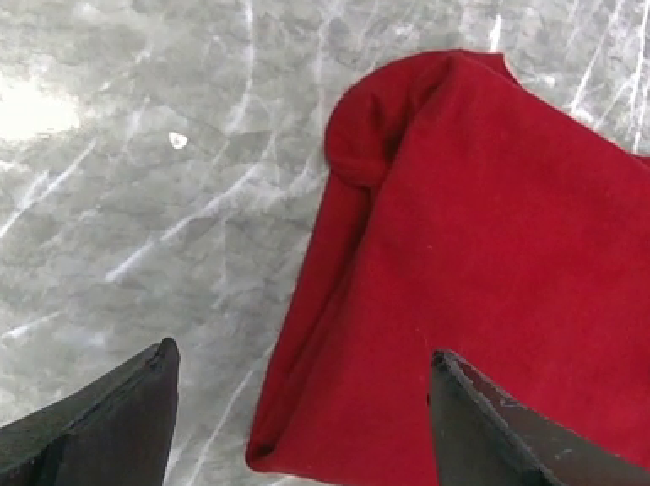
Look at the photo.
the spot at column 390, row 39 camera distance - 31.6 cm.
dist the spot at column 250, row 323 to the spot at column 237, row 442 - 5.9 cm.
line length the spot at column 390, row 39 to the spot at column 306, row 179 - 7.8 cm.
